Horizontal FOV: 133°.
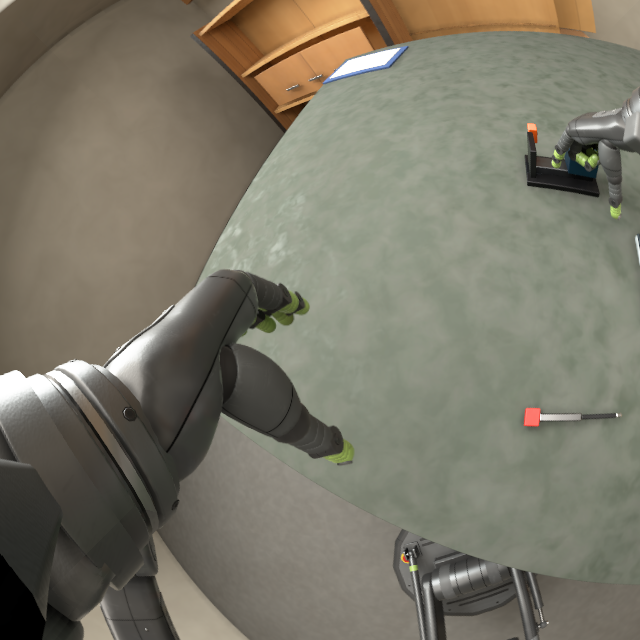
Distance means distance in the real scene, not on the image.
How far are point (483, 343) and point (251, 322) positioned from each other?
1.020ft

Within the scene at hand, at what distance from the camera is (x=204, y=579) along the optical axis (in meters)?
1.191

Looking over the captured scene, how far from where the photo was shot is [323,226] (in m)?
0.553

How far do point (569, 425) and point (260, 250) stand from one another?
2.239 feet

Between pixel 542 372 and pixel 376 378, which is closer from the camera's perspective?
pixel 542 372

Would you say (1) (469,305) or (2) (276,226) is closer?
(1) (469,305)

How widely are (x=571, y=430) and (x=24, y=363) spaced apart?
2.758 m

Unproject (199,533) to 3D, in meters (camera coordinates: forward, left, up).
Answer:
(1.362, 0.830, -1.471)

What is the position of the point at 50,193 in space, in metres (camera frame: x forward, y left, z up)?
(1.164, 1.989, 0.934)

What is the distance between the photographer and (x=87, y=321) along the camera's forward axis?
1638mm

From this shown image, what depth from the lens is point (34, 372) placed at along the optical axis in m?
1.278

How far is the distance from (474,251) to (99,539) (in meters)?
0.457

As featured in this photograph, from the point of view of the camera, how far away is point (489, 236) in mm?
354

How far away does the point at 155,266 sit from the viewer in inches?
80.63

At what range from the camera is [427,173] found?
45.9 centimetres

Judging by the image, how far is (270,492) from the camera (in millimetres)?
1236

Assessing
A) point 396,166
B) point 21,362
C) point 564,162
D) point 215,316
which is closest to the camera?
point 215,316

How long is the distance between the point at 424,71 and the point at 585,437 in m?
1.071

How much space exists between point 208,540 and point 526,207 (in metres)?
2.196

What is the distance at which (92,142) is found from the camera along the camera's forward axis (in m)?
1.293

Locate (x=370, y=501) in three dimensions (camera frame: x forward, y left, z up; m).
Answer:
(0.313, -0.069, -0.247)

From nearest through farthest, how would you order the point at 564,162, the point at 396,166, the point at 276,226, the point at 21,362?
1. the point at 564,162
2. the point at 396,166
3. the point at 276,226
4. the point at 21,362

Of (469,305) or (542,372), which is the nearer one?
(542,372)
